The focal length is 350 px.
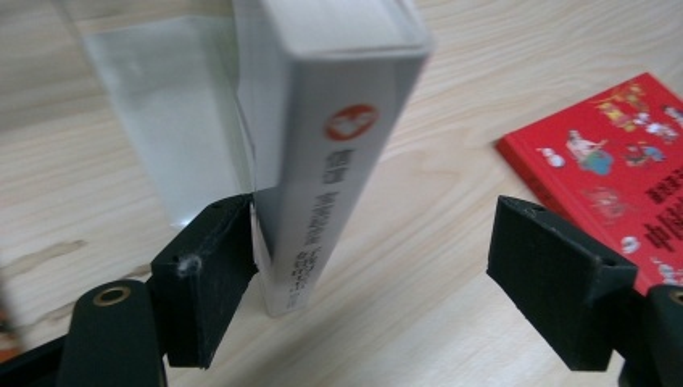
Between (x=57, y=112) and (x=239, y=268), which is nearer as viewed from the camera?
(x=239, y=268)

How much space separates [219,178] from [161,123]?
43 millimetres

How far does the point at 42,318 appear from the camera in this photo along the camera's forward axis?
12.5 centimetres

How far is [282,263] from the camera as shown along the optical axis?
0.273ft

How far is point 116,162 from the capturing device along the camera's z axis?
0.526 feet

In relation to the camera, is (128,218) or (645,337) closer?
(645,337)

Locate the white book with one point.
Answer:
(339, 153)

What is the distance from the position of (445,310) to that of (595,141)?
6.12 inches

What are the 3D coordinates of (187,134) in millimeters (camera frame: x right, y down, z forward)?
(-77, -29, 174)

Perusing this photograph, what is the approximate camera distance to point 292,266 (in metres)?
0.09

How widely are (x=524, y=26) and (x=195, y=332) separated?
1.098 feet

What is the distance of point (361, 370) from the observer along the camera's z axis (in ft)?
0.45

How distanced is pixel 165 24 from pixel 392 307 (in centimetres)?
20.4

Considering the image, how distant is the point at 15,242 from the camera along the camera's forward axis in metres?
0.14

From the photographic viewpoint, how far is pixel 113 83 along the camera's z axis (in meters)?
0.18

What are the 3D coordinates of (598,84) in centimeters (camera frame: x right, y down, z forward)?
(20.1, -8.5, 27.1)

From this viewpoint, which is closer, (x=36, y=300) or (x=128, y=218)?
(x=36, y=300)

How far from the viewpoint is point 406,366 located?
0.465 feet
